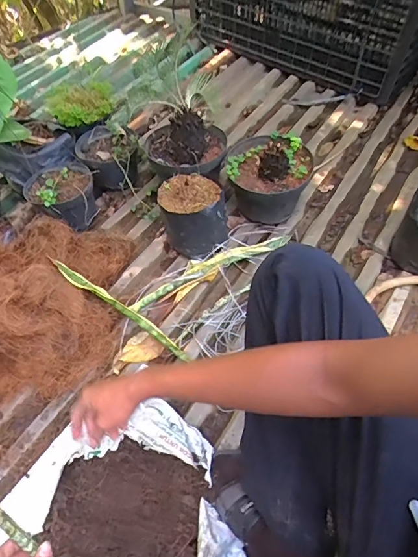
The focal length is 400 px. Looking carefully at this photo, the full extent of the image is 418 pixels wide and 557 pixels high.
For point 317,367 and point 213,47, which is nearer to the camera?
point 317,367

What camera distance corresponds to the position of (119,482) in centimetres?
68.2

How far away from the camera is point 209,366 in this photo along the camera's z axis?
0.469m

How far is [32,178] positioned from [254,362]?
878mm

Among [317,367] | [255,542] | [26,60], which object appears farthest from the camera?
[26,60]

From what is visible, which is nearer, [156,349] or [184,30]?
[156,349]

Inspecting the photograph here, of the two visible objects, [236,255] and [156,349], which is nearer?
[156,349]

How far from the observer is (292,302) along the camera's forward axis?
49.4 cm

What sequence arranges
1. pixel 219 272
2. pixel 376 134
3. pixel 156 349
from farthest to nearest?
pixel 376 134 > pixel 219 272 > pixel 156 349

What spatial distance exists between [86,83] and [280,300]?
0.998m

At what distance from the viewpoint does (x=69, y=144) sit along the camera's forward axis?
1.109 metres

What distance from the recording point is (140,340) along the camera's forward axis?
35.55 inches

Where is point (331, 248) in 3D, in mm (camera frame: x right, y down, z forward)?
(316, -76, 1028)

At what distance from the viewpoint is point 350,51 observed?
1.470 meters

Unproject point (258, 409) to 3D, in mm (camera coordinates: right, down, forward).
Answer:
(56, 151, 458)

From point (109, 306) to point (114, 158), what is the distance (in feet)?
1.368

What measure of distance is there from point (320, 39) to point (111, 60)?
2.804 ft

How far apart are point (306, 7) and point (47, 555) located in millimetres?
1785

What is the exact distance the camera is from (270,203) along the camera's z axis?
1024mm

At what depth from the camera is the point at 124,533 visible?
61.5 centimetres

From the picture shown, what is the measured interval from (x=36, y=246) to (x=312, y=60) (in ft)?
4.236

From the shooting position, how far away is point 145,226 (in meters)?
1.079

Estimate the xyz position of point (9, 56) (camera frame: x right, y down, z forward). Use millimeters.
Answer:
(-834, -929, 1665)
